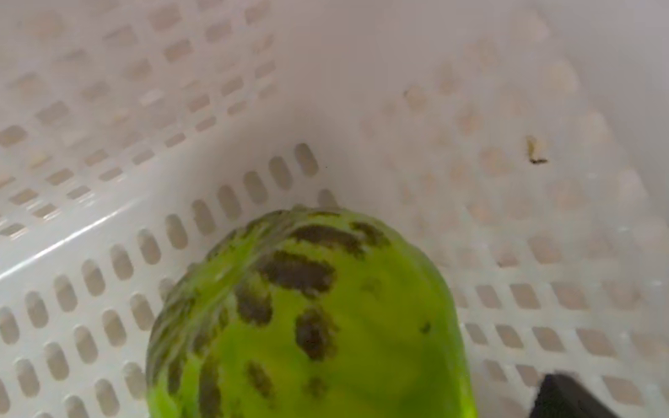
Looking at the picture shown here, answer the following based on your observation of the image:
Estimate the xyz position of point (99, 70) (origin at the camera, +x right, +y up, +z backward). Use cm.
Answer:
(-5.5, 3.0, -12.2)

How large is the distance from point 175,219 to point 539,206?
10.6 cm

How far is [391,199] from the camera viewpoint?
0.585 ft

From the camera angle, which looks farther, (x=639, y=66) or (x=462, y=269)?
(x=462, y=269)

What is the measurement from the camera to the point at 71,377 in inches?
6.84

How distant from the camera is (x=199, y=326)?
12.4 centimetres

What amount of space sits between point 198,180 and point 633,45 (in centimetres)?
12.4

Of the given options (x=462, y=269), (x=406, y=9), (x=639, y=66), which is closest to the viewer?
(x=639, y=66)

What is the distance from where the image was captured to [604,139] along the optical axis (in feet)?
0.359

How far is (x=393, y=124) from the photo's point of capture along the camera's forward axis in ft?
0.519

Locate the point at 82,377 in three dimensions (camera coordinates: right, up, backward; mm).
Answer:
(-78, -48, -174)

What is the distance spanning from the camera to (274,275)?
0.118m

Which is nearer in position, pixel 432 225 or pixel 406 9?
pixel 406 9

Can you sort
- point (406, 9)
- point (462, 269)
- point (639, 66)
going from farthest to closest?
point (462, 269)
point (406, 9)
point (639, 66)

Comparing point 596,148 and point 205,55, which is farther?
point 205,55

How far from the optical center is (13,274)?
0.169 meters

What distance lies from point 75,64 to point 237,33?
1.66 inches

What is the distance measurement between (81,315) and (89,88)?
3.07 inches

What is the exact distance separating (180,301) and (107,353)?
0.054 m

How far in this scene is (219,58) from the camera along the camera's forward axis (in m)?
0.146

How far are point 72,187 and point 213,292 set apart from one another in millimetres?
61

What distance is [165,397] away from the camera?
4.89 inches

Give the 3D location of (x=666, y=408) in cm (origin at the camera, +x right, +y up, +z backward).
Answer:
(6.3, -3.4, -13.0)
